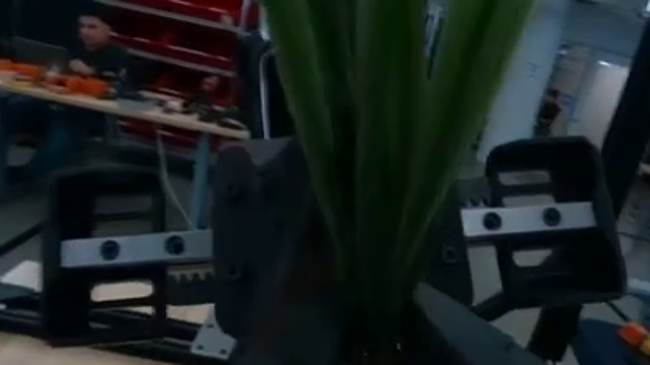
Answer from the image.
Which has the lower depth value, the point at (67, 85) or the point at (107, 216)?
the point at (107, 216)

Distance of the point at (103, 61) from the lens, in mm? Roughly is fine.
3295 millimeters

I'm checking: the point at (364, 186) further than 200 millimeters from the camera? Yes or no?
no

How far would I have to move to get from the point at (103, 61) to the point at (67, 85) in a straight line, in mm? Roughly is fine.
491 millimeters

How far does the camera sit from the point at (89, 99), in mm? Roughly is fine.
2771 millimeters

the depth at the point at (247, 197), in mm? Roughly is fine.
150 millimeters

